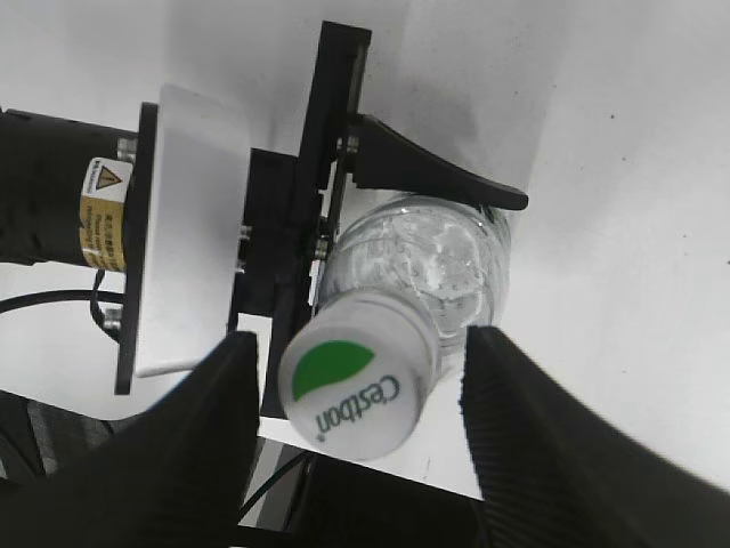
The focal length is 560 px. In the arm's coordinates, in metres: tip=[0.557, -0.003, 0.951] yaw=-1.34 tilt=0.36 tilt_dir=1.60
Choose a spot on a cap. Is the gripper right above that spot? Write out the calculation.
Cap: pixel (355, 383)
Spot straight below the gripper: (364, 367)
Gap right in the image ≈ -0.002 m
Gap up in the image ≈ -0.005 m
Image right, in the arm's axes = (cos(yaw), sin(yaw)) = (cos(-1.34), sin(-1.34)) = (0.229, -0.973)
Image up, in the arm's axes = (-sin(yaw), cos(yaw)) = (0.973, 0.229)
Move = gap right × image right + gap up × image up = -0.002 × (0.229, -0.973) + (-0.005) × (0.973, 0.229) = (-0.005, 0.001) m
Goal = tip + move = (0.557, -0.003) + (-0.005, 0.001) = (0.552, -0.002) m
Length of the move = √((-0.005)² + 0.001²) = 0.005 m
Lined up (within 0.02 m)? 0.005 < 0.02, so yes
